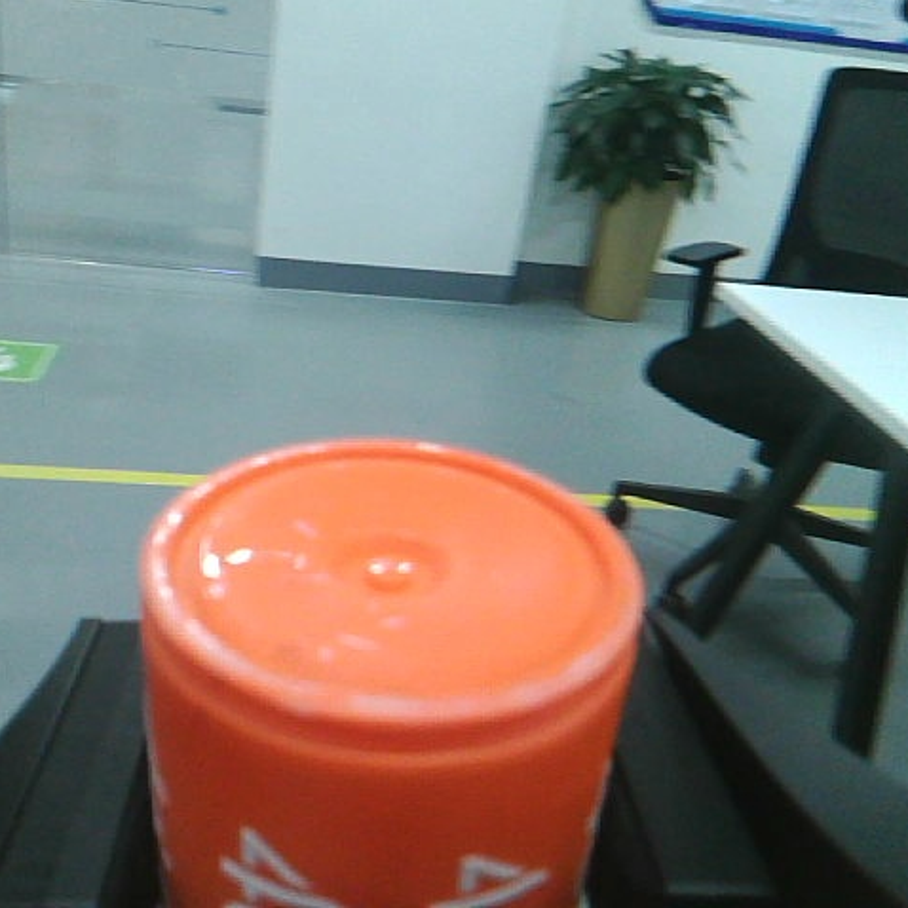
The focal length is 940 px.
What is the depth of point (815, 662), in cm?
177.8
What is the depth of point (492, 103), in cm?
339.7
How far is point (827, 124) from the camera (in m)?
2.009
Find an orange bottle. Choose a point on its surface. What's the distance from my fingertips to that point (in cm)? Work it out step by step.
Where the fingertips would meet: at (360, 653), depth ≈ 12.0 cm
Orange bottle: at (394, 660), depth ≈ 7.6 cm
Ahead = object depth - fingertip depth = 7.6 - 12.0 = -4.4 cm
Right of the fingertips ≈ 0.3 cm
Down from the fingertips ≈ -1.1 cm
Straight-line distance = √(ahead² + right² + down²) = √((-4.4)² + 0.3² + (-1.1)²) = 4.5 cm
